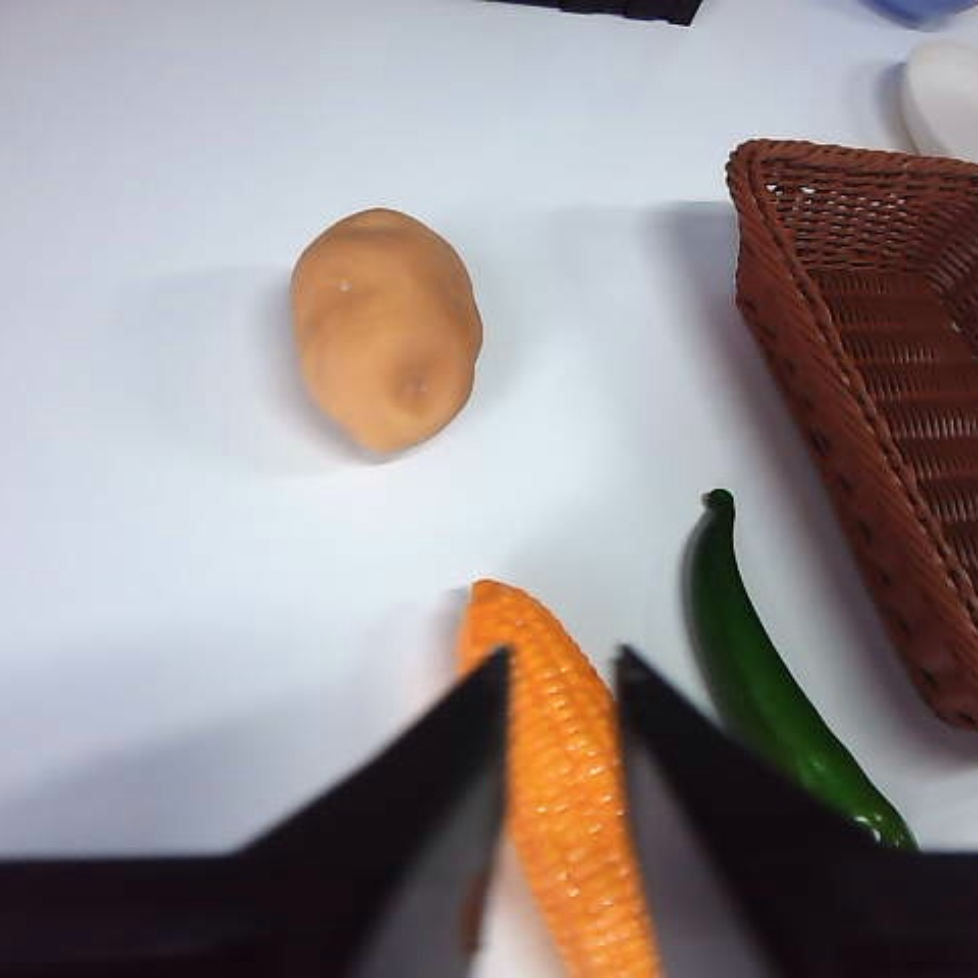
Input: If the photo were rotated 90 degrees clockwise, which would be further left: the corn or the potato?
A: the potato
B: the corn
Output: B
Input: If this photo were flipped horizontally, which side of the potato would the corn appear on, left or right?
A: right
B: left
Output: B
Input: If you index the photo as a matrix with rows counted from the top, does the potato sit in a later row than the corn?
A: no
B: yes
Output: A
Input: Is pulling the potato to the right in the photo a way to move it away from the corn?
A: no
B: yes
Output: A
